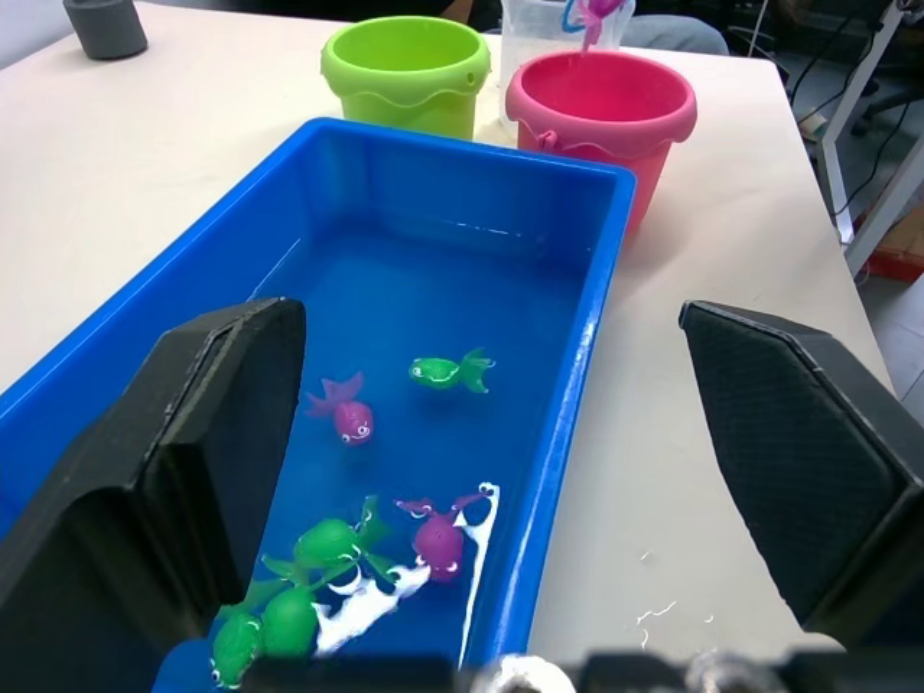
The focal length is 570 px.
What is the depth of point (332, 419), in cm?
26.7
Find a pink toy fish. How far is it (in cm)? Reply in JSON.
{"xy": [351, 415], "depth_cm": 25.3}
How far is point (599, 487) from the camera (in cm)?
24.9
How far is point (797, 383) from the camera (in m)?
0.070
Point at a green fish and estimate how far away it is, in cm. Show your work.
Position in the image: (441, 374)
Endpoints: (412, 364), (483, 371)
Apparent span = √((483 − 412)² + (371 − 364)²) = 71 px
True span ≈ 3.5 cm
Depth = focal length × true span ÷ apparent span = 570 × 3.5 ÷ 71 = 28.1 cm
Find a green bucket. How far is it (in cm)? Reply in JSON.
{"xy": [390, 51], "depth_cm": 42.6}
